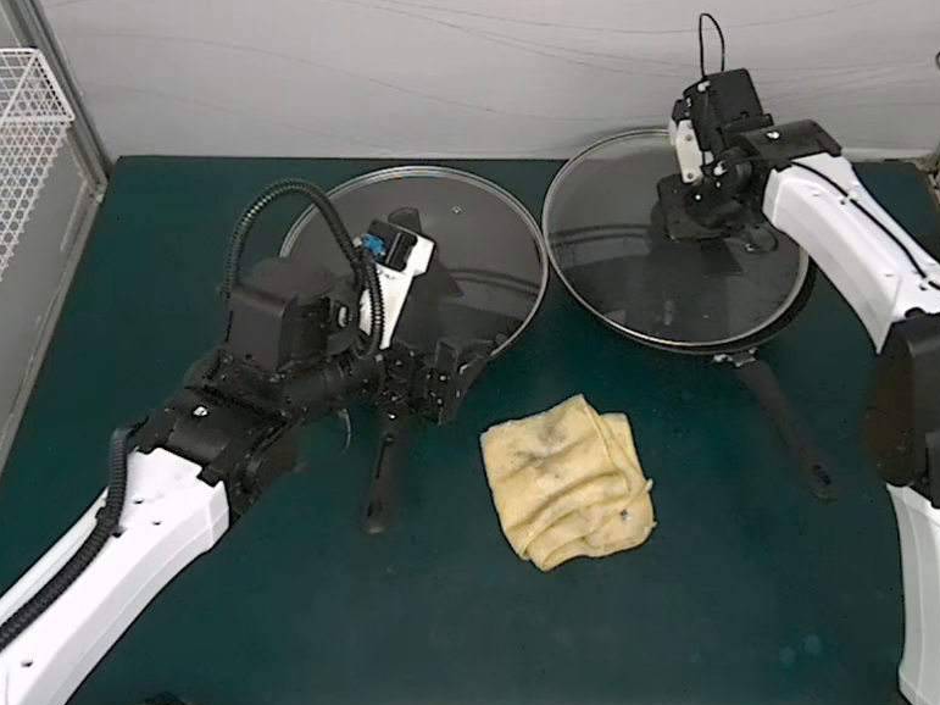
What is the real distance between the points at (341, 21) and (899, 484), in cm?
79.6
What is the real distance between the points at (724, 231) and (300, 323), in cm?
49.0
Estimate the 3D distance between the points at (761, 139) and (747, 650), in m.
0.475
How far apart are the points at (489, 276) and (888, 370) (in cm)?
61.9
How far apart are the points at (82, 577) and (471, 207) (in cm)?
66.8
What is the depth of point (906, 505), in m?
0.624
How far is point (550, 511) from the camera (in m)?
0.892
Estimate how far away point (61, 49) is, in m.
1.107
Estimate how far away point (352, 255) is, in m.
0.651
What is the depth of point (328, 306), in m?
0.619
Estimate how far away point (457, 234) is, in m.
1.046
